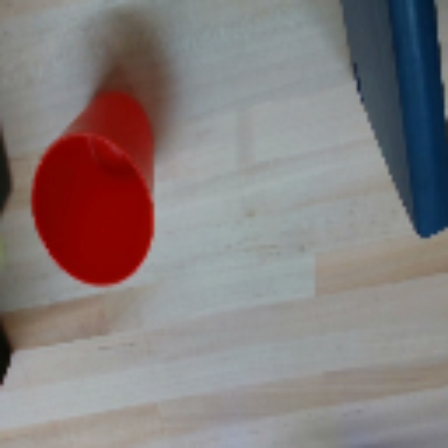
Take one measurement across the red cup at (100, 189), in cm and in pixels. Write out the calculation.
True size: about 7.9 cm
Opposite edges: (33, 189), (148, 189)
Size in the image = 148 - 33 = 115 px
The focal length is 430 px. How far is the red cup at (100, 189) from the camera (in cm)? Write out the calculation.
Depth = focal length * true size / size in the image = 430 * 7.9 / 115 = 29.5 cm
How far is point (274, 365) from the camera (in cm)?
42.3
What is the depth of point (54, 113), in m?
0.326
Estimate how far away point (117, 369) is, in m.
0.421
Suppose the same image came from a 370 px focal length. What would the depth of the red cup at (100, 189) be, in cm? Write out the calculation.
Depth = focal length * true size / size in the image = 370 * 7.9 / 115 = 25.4 cm
